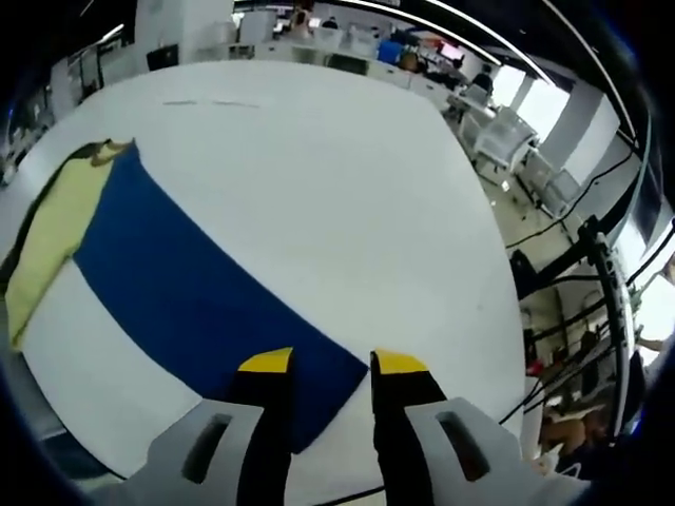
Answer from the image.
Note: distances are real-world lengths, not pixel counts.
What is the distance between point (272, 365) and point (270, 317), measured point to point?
around 6.8 cm
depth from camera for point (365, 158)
around 29.3 cm
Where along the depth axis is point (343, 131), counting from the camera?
around 33.0 cm
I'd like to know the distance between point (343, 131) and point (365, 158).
around 8.3 cm
